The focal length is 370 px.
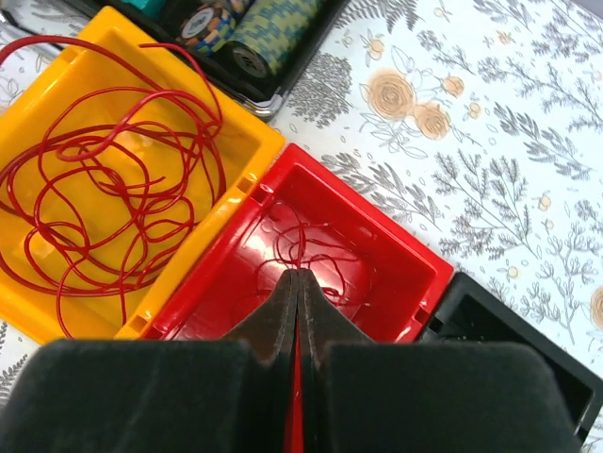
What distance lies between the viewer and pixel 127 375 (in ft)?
0.106

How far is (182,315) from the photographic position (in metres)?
0.188

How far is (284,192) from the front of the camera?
0.822 feet

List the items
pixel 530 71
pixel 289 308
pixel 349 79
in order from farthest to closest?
pixel 530 71, pixel 349 79, pixel 289 308

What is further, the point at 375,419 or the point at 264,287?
the point at 264,287

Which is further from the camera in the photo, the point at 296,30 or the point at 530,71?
the point at 530,71

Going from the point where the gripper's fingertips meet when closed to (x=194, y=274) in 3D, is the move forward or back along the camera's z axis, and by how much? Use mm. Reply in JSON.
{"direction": "forward", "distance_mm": 40}

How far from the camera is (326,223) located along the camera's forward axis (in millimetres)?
259

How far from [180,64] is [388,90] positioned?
6.83 inches

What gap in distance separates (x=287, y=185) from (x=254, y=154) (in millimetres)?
39

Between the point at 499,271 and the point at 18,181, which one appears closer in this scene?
the point at 18,181

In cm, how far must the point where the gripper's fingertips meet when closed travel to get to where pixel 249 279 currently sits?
12.5

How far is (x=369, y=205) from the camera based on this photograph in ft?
0.681

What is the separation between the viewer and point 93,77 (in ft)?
0.656

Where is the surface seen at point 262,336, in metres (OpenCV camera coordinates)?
(-0.009, 0.023, 0.081)

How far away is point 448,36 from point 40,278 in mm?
363

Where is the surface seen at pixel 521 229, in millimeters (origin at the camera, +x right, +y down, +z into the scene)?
(185, -1, 309)

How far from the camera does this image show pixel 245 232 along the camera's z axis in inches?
7.74

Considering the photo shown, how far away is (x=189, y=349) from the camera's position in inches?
1.33

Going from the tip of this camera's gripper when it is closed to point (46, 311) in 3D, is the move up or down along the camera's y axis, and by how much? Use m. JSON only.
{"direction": "down", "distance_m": 0.027}

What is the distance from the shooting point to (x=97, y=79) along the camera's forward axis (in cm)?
20.3

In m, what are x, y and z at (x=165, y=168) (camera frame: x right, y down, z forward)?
(-0.098, -0.045, 0.265)

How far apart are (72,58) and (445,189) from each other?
266 mm

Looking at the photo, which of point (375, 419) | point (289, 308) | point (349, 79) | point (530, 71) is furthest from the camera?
point (530, 71)

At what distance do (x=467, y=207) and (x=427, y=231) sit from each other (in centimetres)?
4.2

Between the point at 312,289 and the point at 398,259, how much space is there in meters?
0.121

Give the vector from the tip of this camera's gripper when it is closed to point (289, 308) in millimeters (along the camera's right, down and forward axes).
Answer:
(-2, 2, -48)
